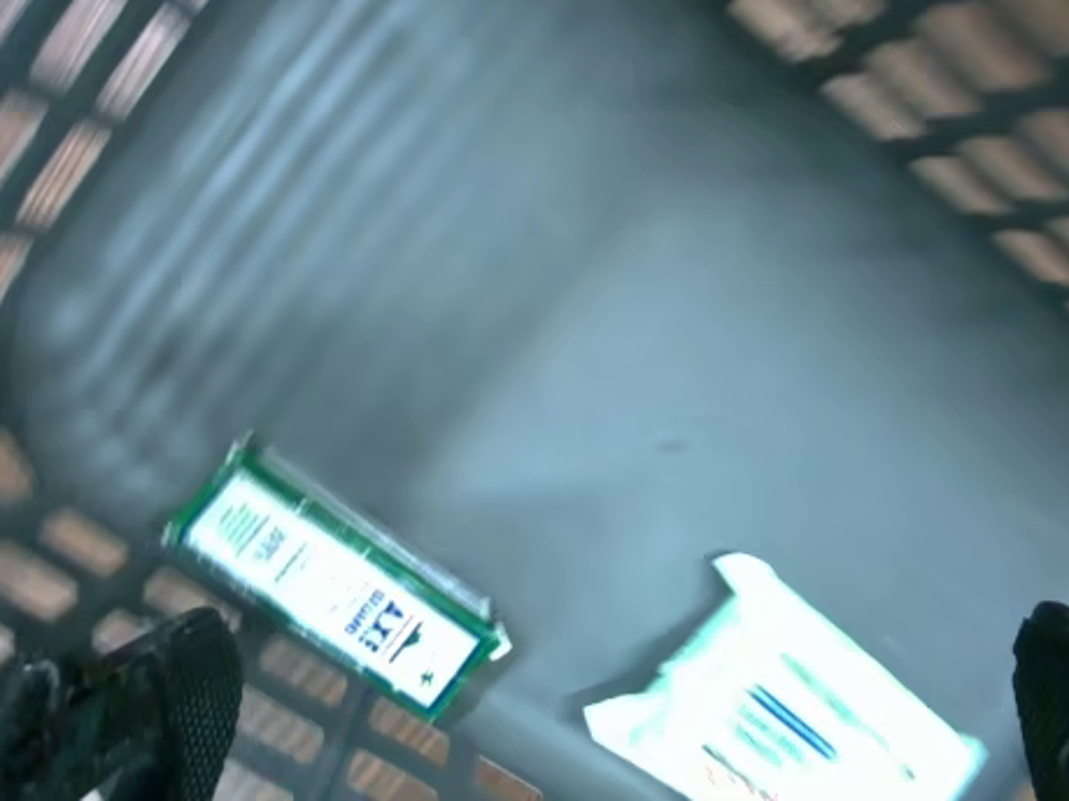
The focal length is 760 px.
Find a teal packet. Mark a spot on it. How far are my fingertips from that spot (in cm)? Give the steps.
Where the fingertips would meet: at (623, 651), depth ≈ 9.5 cm
Teal packet: at (306, 557), depth ≈ 21.0 cm
Ahead = object depth - fingertip depth = 21.0 - 9.5 = 11.5 cm
Right of the fingertips ≈ -9.0 cm
Down from the fingertips ≈ 1.5 cm
Straight-line distance = sqrt(ahead^2 + right^2 + down^2) = sqrt(11.5^2 + (-9.0)^2 + 1.5^2) = 14.7 cm
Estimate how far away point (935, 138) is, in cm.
21.3
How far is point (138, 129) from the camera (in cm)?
20.4
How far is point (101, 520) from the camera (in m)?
0.215
